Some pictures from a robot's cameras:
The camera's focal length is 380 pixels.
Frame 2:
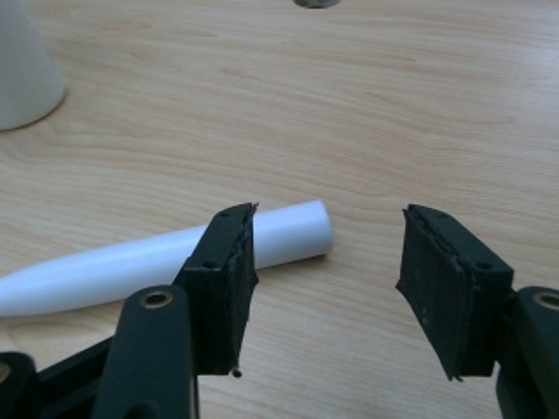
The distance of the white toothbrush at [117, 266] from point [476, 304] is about 0.145 m.
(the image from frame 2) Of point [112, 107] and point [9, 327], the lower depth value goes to point [9, 327].
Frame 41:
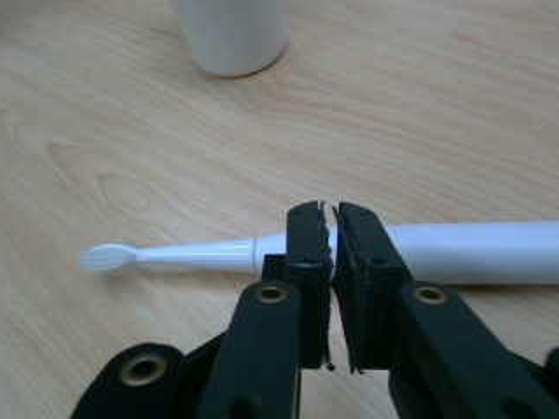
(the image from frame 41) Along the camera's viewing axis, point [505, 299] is 0.151 m out.
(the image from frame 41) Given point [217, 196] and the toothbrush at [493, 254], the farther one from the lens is point [217, 196].
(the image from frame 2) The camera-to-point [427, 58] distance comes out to 0.298 m.
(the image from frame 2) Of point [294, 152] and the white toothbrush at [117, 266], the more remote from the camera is point [294, 152].
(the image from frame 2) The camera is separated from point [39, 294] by 0.164 m.
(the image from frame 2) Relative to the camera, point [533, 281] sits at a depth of 0.167 m.
